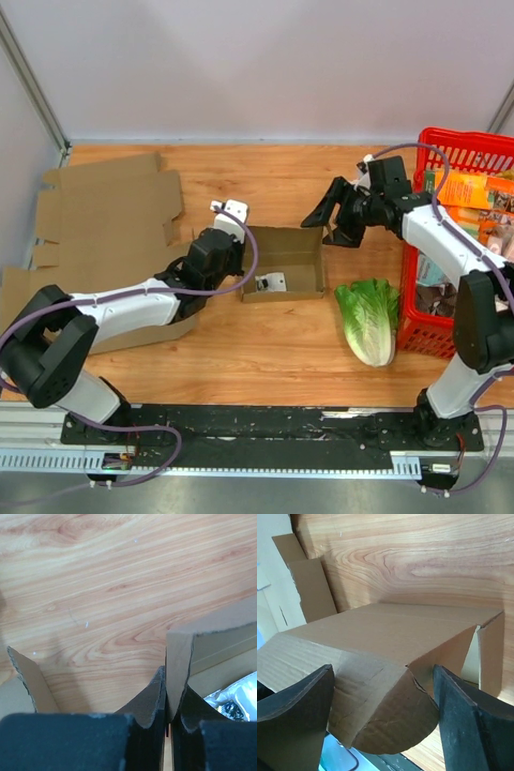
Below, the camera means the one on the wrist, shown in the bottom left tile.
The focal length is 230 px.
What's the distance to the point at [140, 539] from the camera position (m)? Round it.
0.30 meters

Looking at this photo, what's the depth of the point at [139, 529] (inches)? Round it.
12 inches

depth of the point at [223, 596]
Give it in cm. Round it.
26 centimeters

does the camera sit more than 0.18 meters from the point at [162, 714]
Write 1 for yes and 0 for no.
0

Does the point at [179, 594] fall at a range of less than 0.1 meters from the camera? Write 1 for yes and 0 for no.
0

